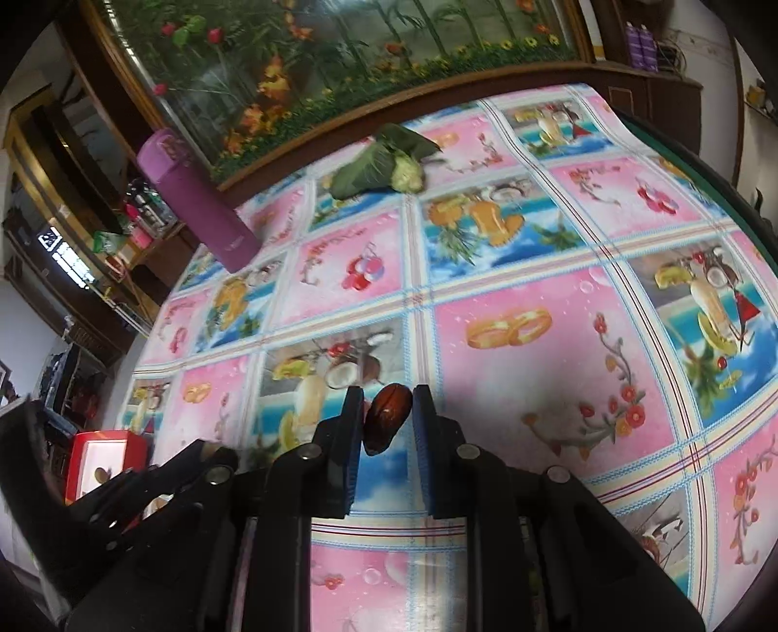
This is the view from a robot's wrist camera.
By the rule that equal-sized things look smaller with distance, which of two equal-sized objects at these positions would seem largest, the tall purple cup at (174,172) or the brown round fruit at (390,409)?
the brown round fruit
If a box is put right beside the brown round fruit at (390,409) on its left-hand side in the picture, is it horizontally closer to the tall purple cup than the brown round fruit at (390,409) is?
yes
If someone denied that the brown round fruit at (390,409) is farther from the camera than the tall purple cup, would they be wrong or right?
right
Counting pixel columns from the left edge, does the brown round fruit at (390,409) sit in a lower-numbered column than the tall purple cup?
no
